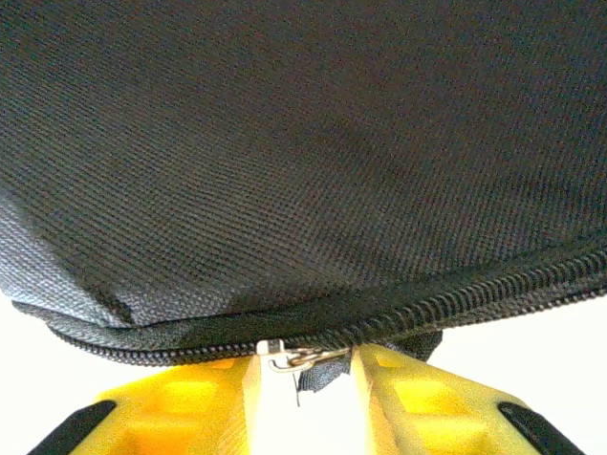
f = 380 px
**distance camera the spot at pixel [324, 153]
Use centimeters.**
9.9 cm

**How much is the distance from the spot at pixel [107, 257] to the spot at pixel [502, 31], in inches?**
5.6 in

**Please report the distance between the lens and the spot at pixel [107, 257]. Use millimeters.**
88 mm

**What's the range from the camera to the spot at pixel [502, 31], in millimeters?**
126 mm

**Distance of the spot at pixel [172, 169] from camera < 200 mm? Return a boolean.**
True

